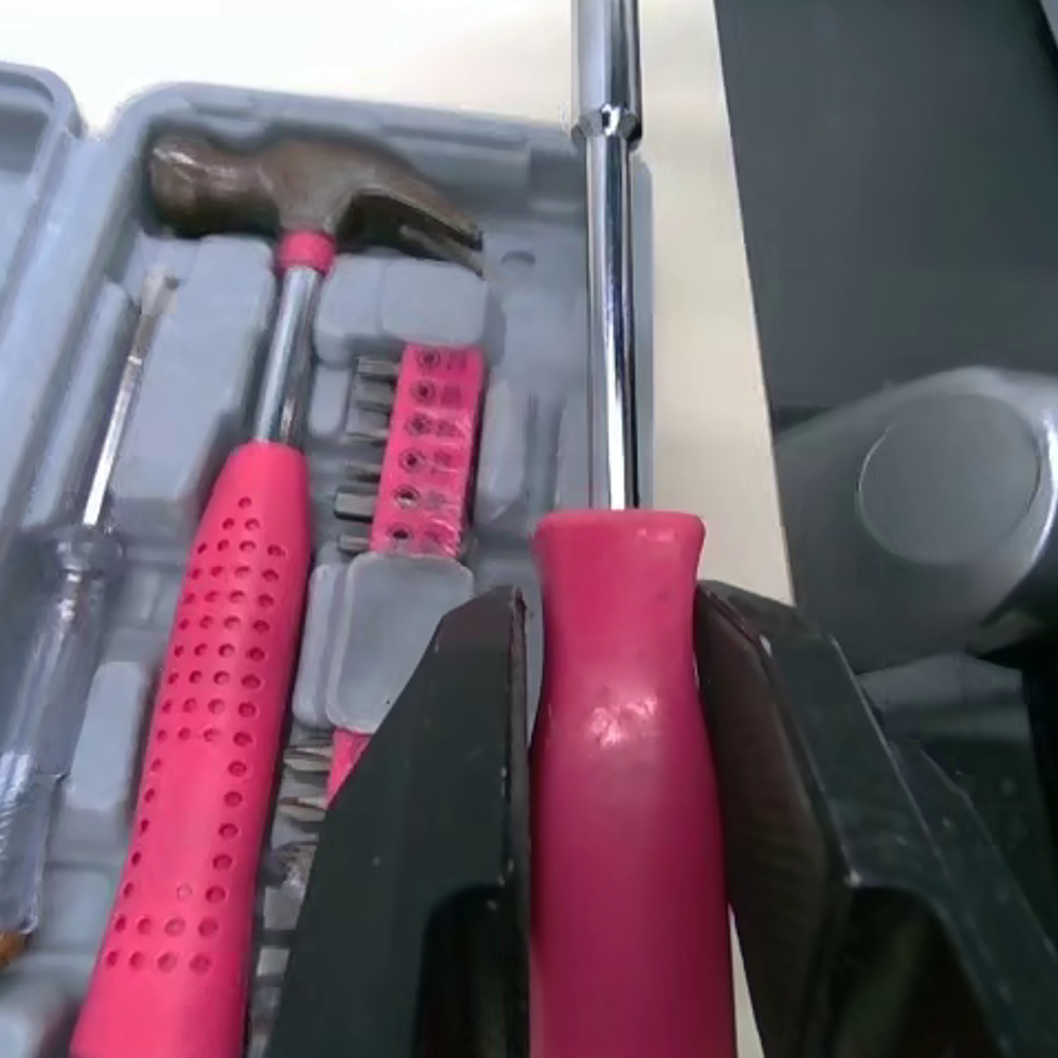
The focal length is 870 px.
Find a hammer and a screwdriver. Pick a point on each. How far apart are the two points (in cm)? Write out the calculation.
Hammer: at (164, 997), depth: about 12.1 cm
Screwdriver: at (631, 970), depth: about 7.4 cm
Gap in the image plane: about 6.6 cm
Depth gap = 12.1 - 7.4 = 4.7 cm
Total distance = sqrt(gap in the image plane^2 + depth gap^2) = sqrt(6.6^2 + 4.7^2) = 8.1 cm
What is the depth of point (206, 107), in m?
0.190
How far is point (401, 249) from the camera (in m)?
0.191
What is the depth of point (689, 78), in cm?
24.1
